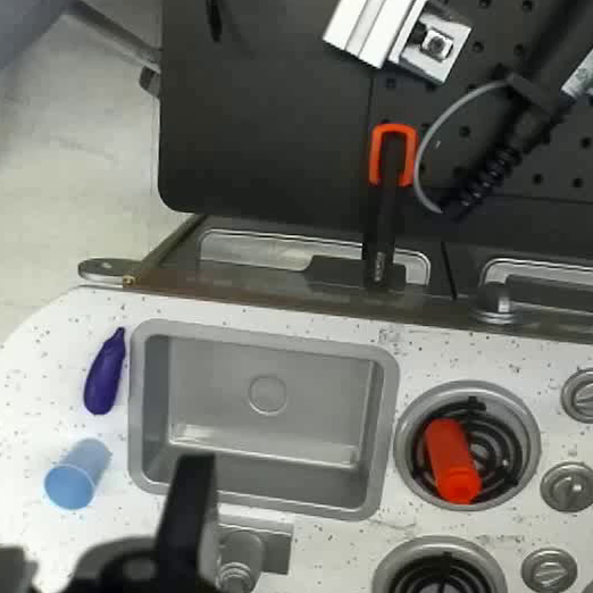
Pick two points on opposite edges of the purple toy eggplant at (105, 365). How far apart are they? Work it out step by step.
Real span ≈ 7.7 cm
Edges: (95, 414), (112, 334)
Apparent span = √((112 - 95)² + (414 - 334)²) = 82 px
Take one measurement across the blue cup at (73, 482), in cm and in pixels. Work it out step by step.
Real span ≈ 7.4 cm
Edges: (54, 503), (107, 448)
Apparent span = √((107 - 54)² + (503 - 448)²) = 76 px
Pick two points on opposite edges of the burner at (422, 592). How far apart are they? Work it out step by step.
Real span ≈ 12.7 cm
Edges: (374, 592), (504, 592)
Apparent span = 504 - 374 = 130 px
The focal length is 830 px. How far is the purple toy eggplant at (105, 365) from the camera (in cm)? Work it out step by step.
Depth = focal length × real span / apparent span = 830 × 7.7 / 82 = 77.9 cm
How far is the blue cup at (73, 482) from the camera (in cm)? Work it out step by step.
Depth = focal length × real span / apparent span = 830 × 7.4 / 76 = 80.8 cm
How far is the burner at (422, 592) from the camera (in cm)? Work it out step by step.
Depth = focal length × real span / apparent span = 830 × 12.7 / 130 = 81.1 cm
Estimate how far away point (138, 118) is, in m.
1.239
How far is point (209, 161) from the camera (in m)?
0.573
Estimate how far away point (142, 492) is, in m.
0.843
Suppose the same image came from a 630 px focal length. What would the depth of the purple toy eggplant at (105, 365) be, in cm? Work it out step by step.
Depth = focal length × real span / apparent span = 630 × 7.7 / 82 = 59.2 cm
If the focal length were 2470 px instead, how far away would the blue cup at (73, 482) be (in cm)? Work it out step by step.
Depth = focal length × real span / apparent span = 2470 × 7.4 / 76 = 240.5 cm
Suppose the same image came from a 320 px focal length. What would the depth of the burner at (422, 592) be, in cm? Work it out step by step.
Depth = focal length × real span / apparent span = 320 × 12.7 / 130 = 31.3 cm
